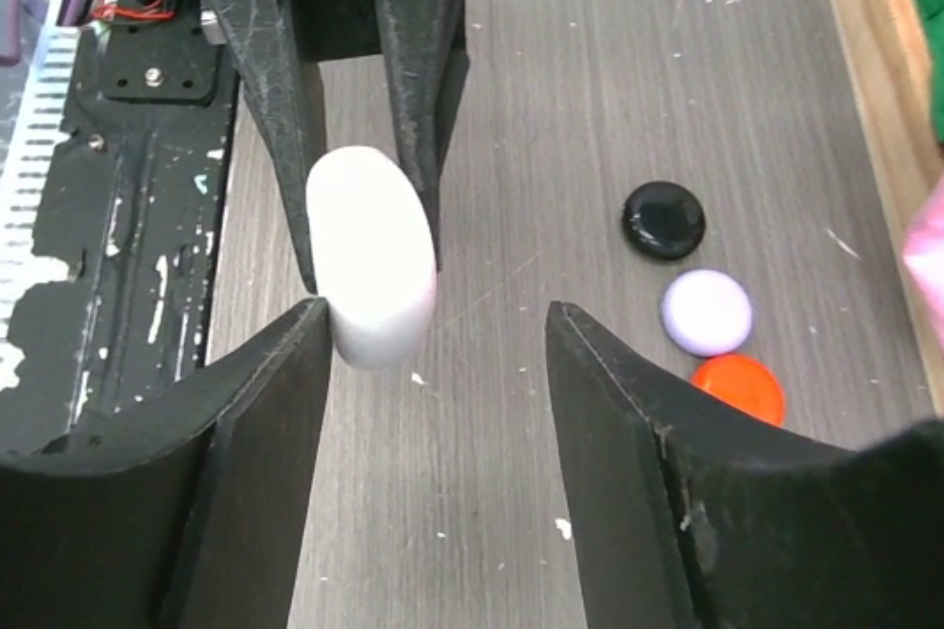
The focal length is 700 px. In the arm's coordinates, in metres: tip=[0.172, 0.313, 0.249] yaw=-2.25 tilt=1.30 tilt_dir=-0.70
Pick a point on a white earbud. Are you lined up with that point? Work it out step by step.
White earbud: at (370, 228)
Going straight down, the gripper lands at: (403, 449)
Offset right in the image ≈ -0.015 m
Offset up in the image ≈ 0.014 m
Image right, in the arm's axes = (cos(yaw), sin(yaw)) = (cos(-2.25), sin(-2.25)) = (-0.628, -0.778)
Image up, in the arm's axes = (-sin(yaw), cos(yaw)) = (0.778, -0.628)
Move = offset right × image right + offset up × image up = -0.015 × (-0.628, -0.778) + 0.014 × (0.778, -0.628) = (0.020, 0.003) m
Goal = tip + move = (0.172, 0.313) + (0.020, 0.003) = (0.192, 0.316) m
Distance to move = √(0.020² + 0.003²) = 0.02022 m
Lined up (within 0.02 m)? 0.02022 ≥ 0.02, so no
